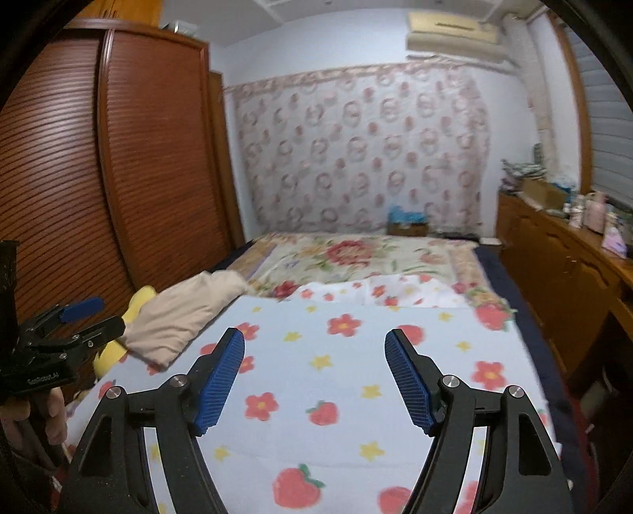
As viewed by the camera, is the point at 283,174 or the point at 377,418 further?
the point at 283,174

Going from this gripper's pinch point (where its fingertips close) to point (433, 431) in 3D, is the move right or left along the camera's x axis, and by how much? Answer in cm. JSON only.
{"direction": "right", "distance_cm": 3.9}

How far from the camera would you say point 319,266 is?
120.9cm

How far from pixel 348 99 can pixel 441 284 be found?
1.67 metres

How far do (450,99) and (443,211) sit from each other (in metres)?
0.98

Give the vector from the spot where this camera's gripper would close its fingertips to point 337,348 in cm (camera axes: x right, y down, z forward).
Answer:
(3.3, 8.9, 24.0)

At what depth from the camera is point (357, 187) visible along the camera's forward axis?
6.445 feet

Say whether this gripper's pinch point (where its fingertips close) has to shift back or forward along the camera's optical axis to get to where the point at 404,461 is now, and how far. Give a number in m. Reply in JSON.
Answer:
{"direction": "forward", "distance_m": 0.063}

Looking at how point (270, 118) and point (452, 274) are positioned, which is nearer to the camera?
point (452, 274)

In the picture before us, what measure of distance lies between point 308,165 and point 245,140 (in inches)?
26.14

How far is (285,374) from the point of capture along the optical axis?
0.33 meters

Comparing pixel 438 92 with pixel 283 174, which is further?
pixel 283 174

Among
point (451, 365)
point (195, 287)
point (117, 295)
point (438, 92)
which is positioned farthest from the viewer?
point (438, 92)

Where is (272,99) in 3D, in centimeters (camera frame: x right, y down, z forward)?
(-37.8, -147.3, 174.8)

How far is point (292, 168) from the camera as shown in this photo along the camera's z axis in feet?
6.63

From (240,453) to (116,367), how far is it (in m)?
0.33

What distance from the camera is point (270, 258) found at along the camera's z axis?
1292mm

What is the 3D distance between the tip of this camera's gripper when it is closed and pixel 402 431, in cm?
21.0

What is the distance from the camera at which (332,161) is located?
75.34 inches

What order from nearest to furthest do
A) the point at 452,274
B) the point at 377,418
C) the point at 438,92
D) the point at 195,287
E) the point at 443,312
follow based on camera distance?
1. the point at 377,418
2. the point at 443,312
3. the point at 195,287
4. the point at 452,274
5. the point at 438,92

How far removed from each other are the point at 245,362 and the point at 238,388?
0.173 ft

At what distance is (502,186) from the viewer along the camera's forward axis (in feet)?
5.06

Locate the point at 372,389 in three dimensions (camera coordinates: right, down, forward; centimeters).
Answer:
(7.5, 16.2, 29.2)

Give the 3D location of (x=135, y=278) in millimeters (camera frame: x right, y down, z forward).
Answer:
(-715, 42, 776)

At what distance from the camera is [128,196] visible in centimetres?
70.9

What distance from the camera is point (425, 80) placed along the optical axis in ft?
4.48

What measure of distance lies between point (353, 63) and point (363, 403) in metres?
2.20
